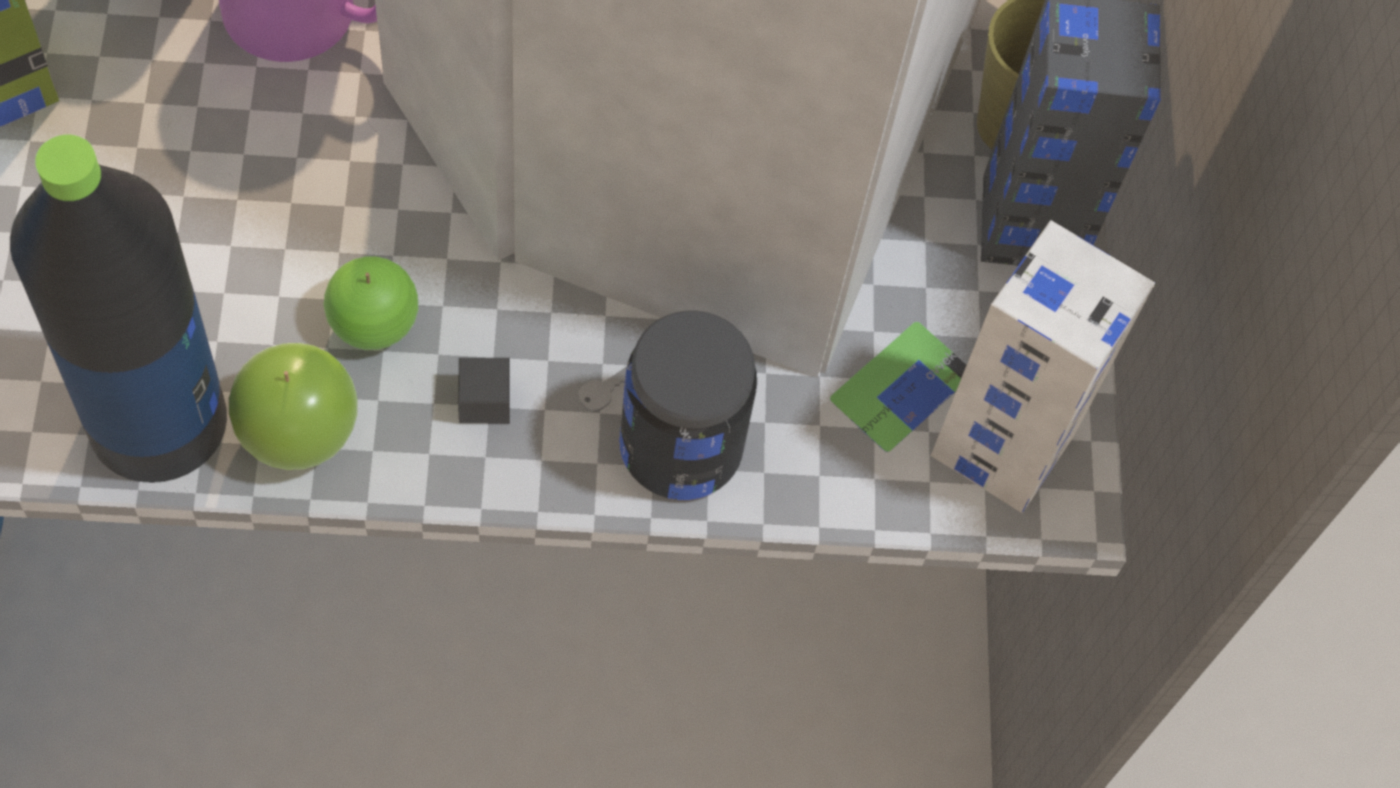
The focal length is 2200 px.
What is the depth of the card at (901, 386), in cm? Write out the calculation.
Physical span ≈ 5.4 cm
Edges: (875, 357), (928, 416)
Apparent span = √((928 − 875)² + (416 − 357)²) = 79 px
Distance = focal length × physical span / apparent span = 2200 × 5.4 / 79 = 150.4 cm
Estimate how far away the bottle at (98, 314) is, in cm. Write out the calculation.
Physical span ≈ 8.6 cm
Edges: (45, 337), (189, 276)
Apparent span = √((189 − 45)² + (337 − 276)²) = 156 px
Distance = focal length × physical span / apparent span = 2200 × 8.6 / 156 = 121.3 cm
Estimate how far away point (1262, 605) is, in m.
2.32
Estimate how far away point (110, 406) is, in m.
1.28
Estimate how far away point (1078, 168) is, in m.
1.38
